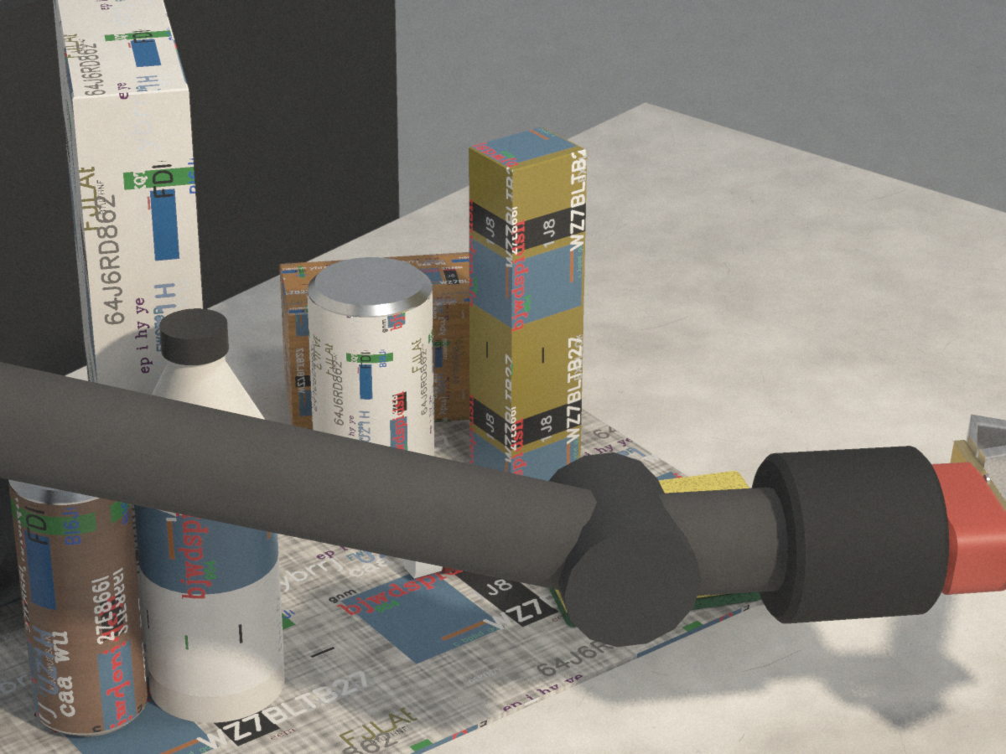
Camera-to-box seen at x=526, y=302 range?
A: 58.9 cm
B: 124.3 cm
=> B
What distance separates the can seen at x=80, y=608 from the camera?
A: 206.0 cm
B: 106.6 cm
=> B
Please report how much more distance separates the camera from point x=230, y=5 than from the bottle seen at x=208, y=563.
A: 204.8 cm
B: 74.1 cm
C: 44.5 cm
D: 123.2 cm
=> B
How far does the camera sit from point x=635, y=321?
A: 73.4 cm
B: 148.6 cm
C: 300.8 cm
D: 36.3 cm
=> B
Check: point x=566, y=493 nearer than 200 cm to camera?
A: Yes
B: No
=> A
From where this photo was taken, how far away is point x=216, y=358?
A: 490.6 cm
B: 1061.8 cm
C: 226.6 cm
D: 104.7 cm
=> D
